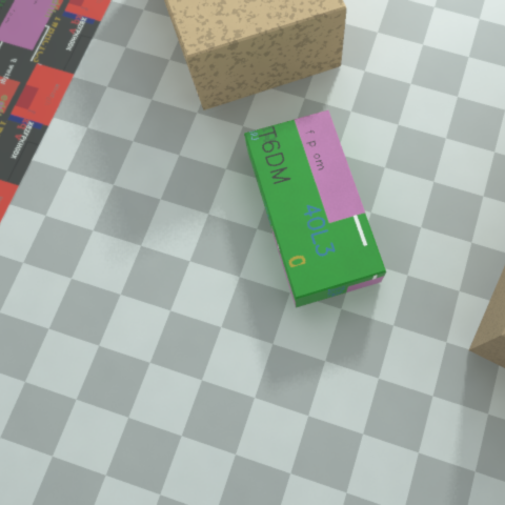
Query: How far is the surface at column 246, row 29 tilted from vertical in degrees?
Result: Approx. 89 deg.
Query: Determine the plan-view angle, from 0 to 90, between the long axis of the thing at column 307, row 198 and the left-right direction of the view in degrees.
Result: Approx. 74 deg.
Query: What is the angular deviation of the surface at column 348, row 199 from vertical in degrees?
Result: Approx. 90 deg.
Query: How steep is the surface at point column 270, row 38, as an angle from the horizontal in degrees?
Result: Approx. 90 deg.
